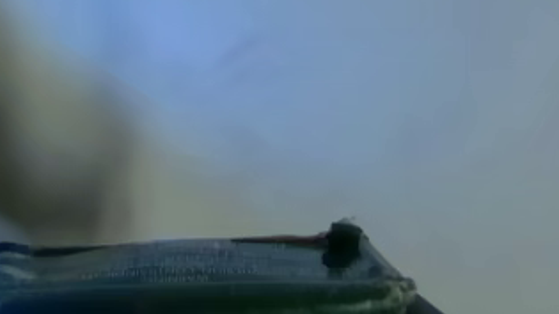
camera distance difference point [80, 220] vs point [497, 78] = 1.5 inches.
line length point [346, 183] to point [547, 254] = 3.5 inches.
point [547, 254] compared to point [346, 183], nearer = Point [346, 183].
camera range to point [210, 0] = 6.2 inches.
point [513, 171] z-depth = 8.4 inches.
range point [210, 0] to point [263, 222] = 3.9 inches.
